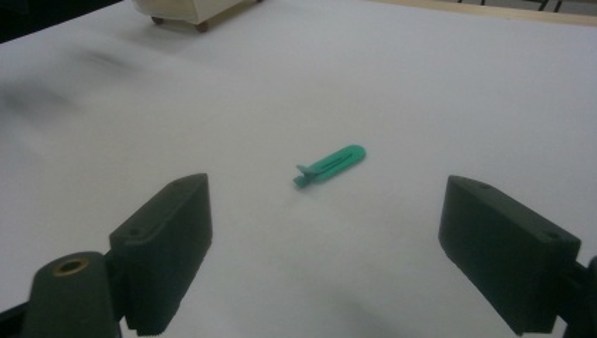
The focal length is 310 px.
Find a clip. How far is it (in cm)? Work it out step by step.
Position in the image: (331, 165)
Edges: (294, 179), (365, 151)
Size in pixels = √((365 − 294)² + (179 − 151)²) = 76 px
Real size ≈ 5.3 cm
Depth = focal length × real size ÷ size in pixels = 310 × 5.3 ÷ 76 = 21.6 cm
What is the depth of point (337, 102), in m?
0.263
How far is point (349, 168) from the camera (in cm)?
20.8
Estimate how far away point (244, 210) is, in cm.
19.1
